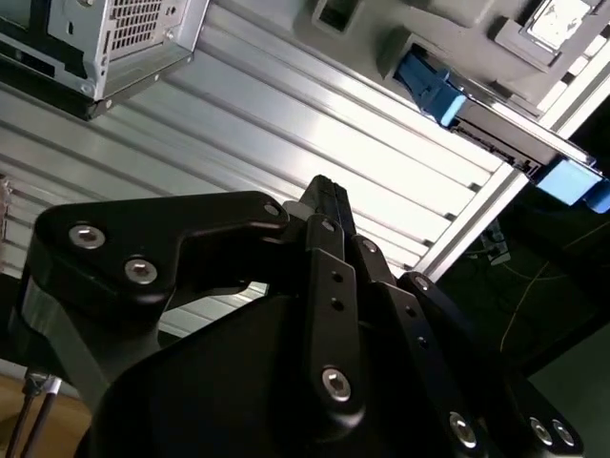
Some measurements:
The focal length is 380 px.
What's the depth to the spot at pixel (x=239, y=132), in inches?
Answer: 14.2
How far do you reckon the spot at pixel (x=202, y=126) is from the spot at pixel (x=455, y=288), in inches?
Answer: 52.8
I want to know how far the spot at pixel (x=155, y=232) is from the camera. Measure in inches.
Answer: 3.2
What distance is the spot at pixel (x=455, y=288) from the camera at, in inches?
Answer: 57.6
need distance the spot at pixel (x=155, y=232) to the spot at pixel (x=239, y=132)
Measure in inches.
Answer: 11.6
The spot at pixel (x=358, y=49) and the spot at pixel (x=202, y=126): which of them is farther from the lens?
Answer: spot at pixel (x=202, y=126)
